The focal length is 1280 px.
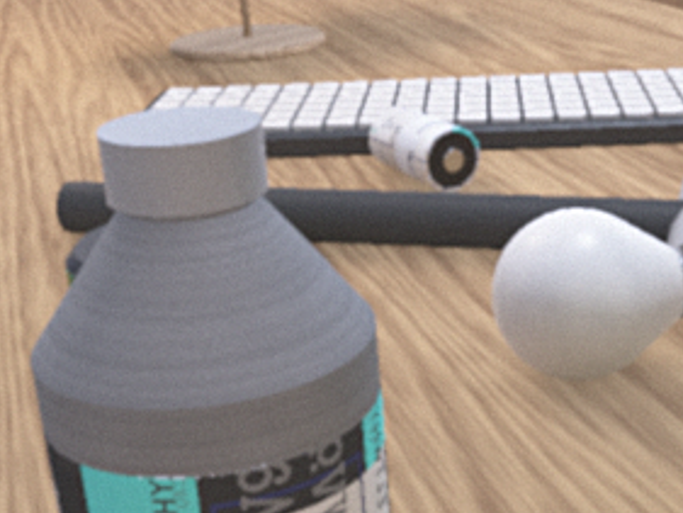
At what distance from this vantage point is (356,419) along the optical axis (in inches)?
9.52

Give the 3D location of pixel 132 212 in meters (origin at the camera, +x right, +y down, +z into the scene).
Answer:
(-0.037, -0.008, 0.234)

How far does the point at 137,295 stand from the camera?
9.12 inches

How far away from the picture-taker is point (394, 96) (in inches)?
31.80

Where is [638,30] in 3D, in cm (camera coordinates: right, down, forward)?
(24.3, -18.6, 104.3)

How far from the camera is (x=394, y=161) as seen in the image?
2.220 feet

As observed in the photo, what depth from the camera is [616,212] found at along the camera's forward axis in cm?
53.7

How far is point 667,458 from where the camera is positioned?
38.2 centimetres

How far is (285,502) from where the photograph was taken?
0.766ft

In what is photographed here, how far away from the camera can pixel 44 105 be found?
91.2cm

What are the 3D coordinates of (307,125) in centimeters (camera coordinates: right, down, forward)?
(-1.9, -7.5, 73.9)

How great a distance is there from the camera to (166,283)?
0.757 ft
